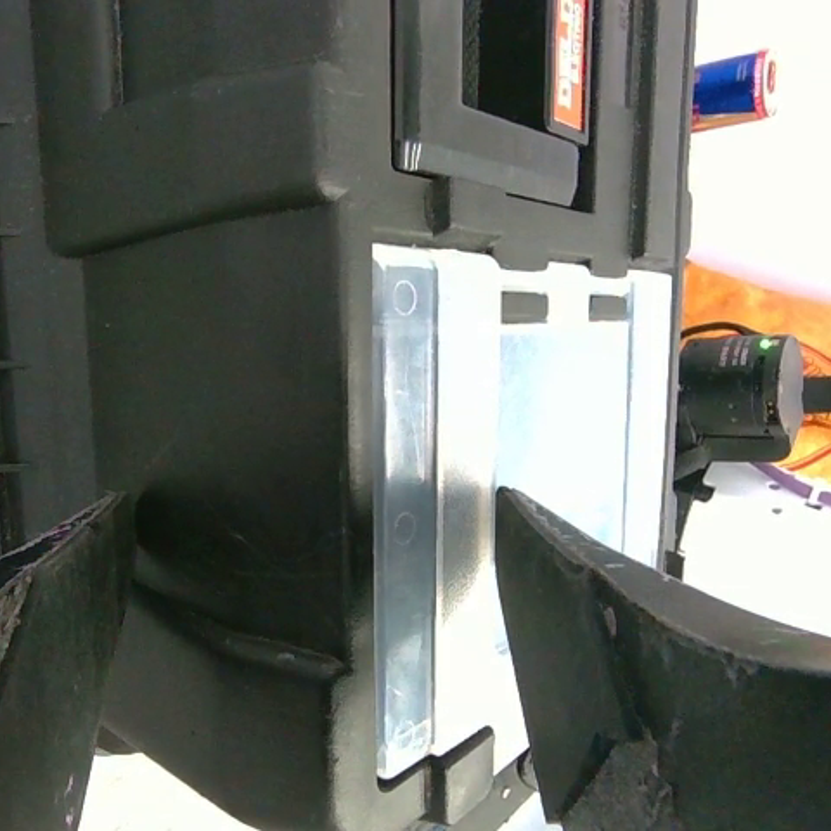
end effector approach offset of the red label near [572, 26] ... 9.2 centimeters
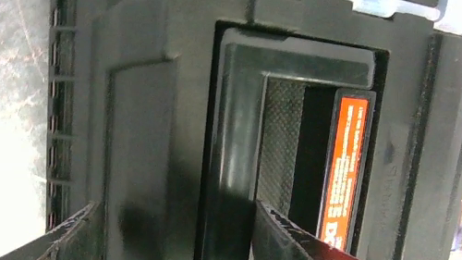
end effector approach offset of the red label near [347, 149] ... 1.8 centimeters
